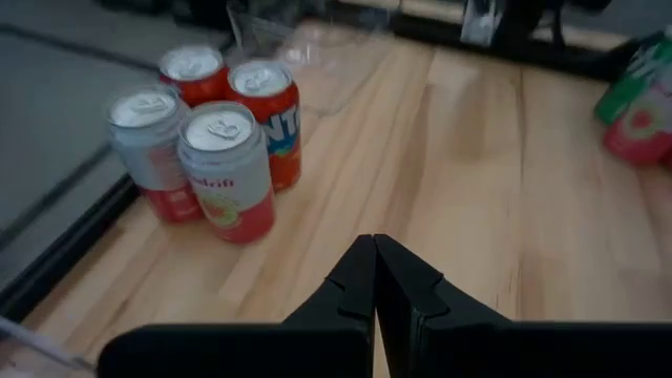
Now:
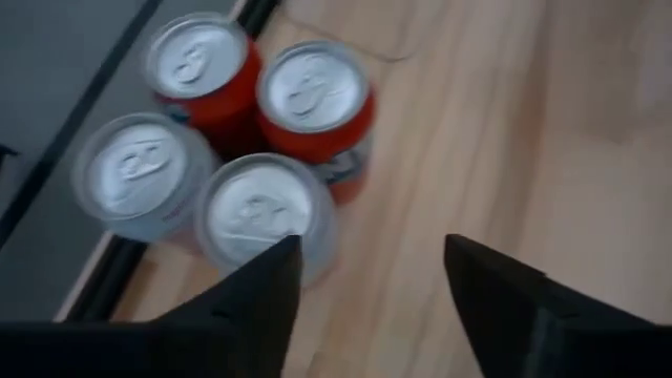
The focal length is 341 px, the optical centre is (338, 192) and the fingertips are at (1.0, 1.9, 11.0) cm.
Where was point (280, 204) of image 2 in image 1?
[235, 126]
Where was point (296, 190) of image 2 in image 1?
[245, 121]
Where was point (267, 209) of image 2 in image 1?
[226, 127]
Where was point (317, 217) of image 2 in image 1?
[254, 136]
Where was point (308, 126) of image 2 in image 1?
[255, 95]
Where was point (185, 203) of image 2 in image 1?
[171, 129]
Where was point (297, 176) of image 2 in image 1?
[247, 118]
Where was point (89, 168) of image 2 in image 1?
[115, 101]
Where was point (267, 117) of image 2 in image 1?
[232, 89]
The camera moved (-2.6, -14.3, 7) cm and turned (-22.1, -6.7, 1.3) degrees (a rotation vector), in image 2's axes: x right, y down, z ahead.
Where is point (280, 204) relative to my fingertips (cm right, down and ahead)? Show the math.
Same point in image 1: (235, 126)
Lens distortion: small
Without the rotation = (235, 126) rotated by (22.1, 6.7, -1.3) degrees = (261, -23)
Parallax in y = -23 - 204 = -227 px
Pixels from centre = -23 - 192 = -215 px
Depth = (focal length * move down - pixels from centre * move ahead) / parallax = (341 * (-14.3) - (-215) * 7) / (-227) = (-4876.3 - (-1505)) / (-227) = -3371.3 / (-227) = 14.9 cm
Right of the camera = (x - centre x) * depth / focal length = (280 - 338) * 14.9 / 341 = -2.5 cm
Down from the camera = (y - centre y) * depth / focal length = (204 - 192) * 14.9 / 341 = 0.5 cm
From the fingertips = (right, down, depth) - fingertips = (-2.5, 0.5, 14.9) - (1.0, 1.9, 11.0) = (-3.5, -1.4, 3.9) cm
Would closing now pinch that exact spot? no
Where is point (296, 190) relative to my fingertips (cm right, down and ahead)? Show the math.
Same point in image 1: (245, 121)
Lens distortion: small
Without the rotation = (245, 121) rotated by (22.1, 6.7, -1.3) degrees = (271, -30)
Parallax in y = -30 - 190 = -220 px
Pixels from centre = -30 - 192 = -222 px
Depth = (focal length * move down - pixels from centre * move ahead) / parallax = (341 * (-14.3) - (-222) * 7) / (-220) = (-4876.3 - (-1554)) / (-220) = -3322.3 / (-220) = 15.1 cm
Right of the camera = (x - centre x) * depth / focal length = (296 - 338) * 15.1 / 341 = -1.9 cm
Down from the camera = (y - centre y) * depth / focal length = (190 - 192) * 15.1 / 341 = -0.1 cm
From the fingertips = (right, down, depth) - fingertips = (-1.9, -0.1, 15.1) - (1.0, 1.9, 11.0) = (-2.9, -2.0, 4.1) cm
Would closing now pinch that exact spot? no
